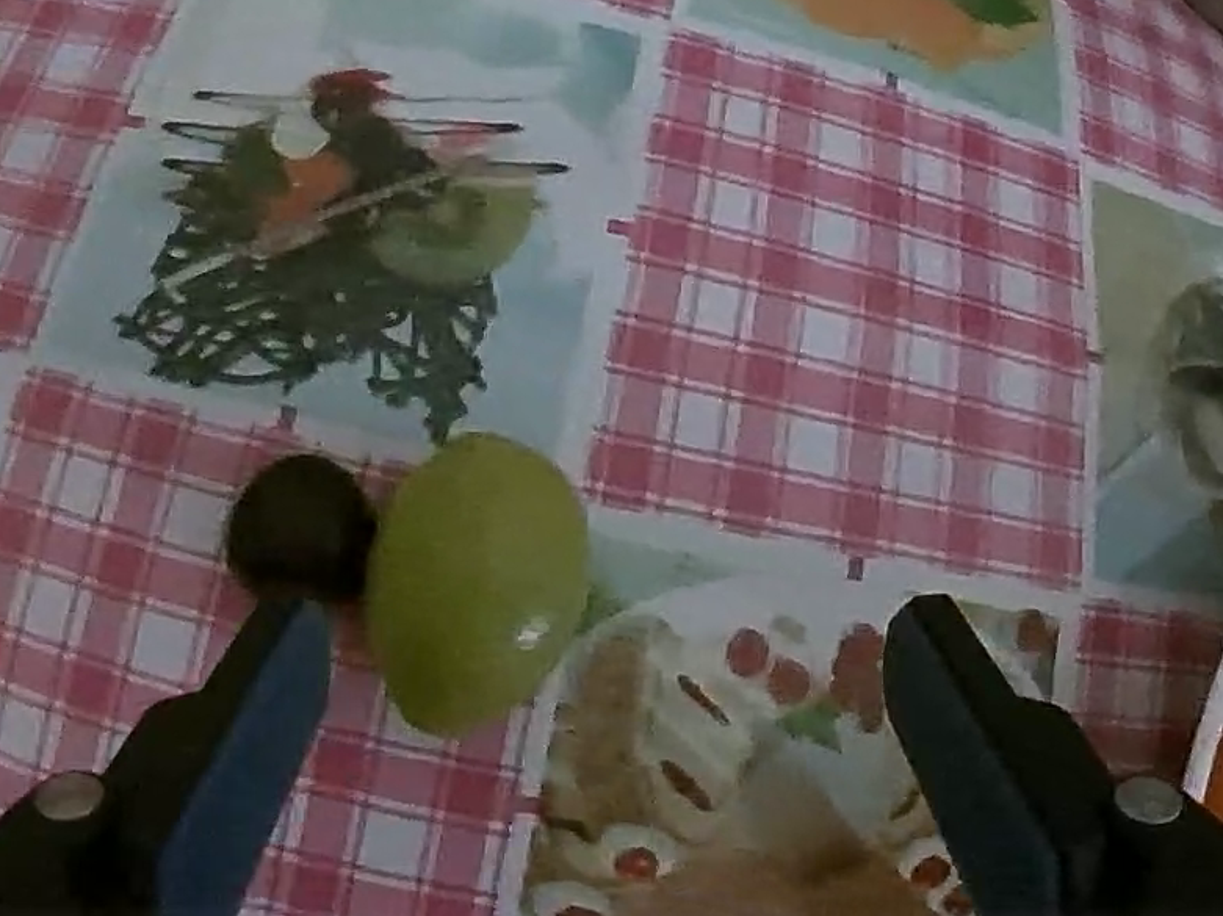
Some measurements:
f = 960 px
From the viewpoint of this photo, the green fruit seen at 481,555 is 16 centimetres away.
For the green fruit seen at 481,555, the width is 4 centimetres.
